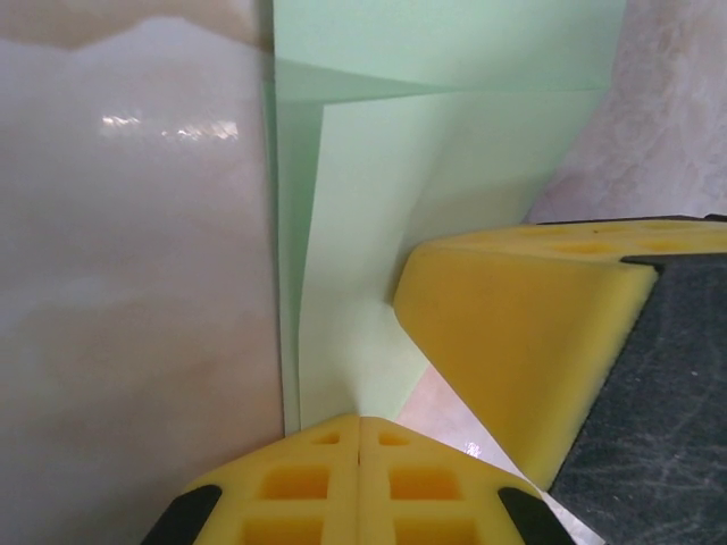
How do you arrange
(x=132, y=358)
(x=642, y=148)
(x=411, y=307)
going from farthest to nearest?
(x=642, y=148), (x=411, y=307), (x=132, y=358)

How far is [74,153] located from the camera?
0.164 feet

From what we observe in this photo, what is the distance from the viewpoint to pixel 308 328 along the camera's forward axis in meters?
0.08

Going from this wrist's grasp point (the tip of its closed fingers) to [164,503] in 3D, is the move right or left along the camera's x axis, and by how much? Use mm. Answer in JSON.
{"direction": "left", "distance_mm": 31}

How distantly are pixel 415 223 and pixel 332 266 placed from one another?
0.02m

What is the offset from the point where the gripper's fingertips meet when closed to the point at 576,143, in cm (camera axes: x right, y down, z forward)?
(5.8, -7.0, 2.5)

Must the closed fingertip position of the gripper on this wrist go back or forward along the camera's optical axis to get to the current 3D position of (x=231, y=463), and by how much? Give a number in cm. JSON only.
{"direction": "back", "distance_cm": 2.3}

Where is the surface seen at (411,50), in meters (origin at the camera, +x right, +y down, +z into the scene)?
(0.009, -0.038, 0.075)

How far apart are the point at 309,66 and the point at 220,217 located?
25 millimetres

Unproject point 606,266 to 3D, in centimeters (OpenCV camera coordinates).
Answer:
(3.1, -0.1, 5.5)

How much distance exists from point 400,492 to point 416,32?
76mm

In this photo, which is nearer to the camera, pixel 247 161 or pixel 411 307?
pixel 247 161

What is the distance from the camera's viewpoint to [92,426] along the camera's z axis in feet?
0.20

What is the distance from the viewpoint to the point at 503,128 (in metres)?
0.10

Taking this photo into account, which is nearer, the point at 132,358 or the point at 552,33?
the point at 132,358

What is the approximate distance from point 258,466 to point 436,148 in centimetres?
6.4

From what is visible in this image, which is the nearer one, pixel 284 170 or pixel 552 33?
pixel 284 170

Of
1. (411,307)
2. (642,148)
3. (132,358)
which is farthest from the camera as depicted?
(642,148)

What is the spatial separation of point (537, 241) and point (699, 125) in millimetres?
154

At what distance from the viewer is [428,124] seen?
0.269 feet

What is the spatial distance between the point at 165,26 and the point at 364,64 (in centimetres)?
3.0

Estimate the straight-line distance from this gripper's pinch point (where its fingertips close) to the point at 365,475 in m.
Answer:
0.03

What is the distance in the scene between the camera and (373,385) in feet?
0.31

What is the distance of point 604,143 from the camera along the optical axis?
0.13m

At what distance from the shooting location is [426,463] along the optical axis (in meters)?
0.07

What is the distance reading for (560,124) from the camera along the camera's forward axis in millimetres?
110

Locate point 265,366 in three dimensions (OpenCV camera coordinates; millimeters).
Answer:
(-15, 15, 75)
